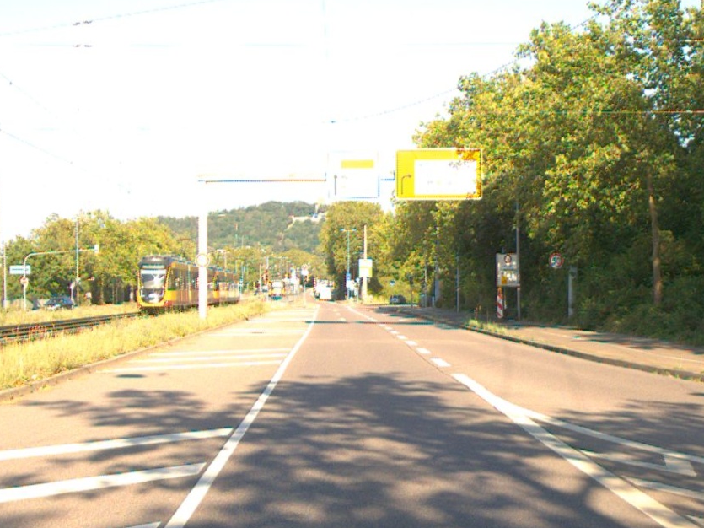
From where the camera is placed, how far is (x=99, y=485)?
35.6ft

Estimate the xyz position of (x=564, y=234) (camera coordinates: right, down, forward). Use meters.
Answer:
(9.12, -1.22, 58.36)

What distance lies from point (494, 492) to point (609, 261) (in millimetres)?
52279

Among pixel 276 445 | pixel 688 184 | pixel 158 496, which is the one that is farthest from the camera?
pixel 688 184

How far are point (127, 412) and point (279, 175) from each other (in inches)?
1624

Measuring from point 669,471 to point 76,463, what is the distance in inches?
209

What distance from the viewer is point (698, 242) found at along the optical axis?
5341 centimetres

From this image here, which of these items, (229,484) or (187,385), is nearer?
(229,484)

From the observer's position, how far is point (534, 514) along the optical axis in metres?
9.53

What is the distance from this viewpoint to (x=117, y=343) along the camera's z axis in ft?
98.7

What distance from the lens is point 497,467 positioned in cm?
1215

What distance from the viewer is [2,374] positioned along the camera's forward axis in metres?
19.9

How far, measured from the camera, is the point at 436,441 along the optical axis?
1431 centimetres

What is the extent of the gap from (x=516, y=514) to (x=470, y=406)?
9.10 metres

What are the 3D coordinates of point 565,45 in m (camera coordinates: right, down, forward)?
(7.12, -6.94, 45.49)

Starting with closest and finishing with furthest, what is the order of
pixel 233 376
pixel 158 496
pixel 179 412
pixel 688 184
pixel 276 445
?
pixel 158 496 → pixel 276 445 → pixel 179 412 → pixel 233 376 → pixel 688 184

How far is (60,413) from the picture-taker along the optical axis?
1697 cm

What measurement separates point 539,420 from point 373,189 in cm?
4127

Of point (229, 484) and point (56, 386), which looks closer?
point (229, 484)

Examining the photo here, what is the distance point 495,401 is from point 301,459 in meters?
7.50

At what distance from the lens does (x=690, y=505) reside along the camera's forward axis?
33.1 feet

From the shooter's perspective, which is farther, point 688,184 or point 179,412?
point 688,184

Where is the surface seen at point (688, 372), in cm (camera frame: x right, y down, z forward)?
(656, 201, 2635)
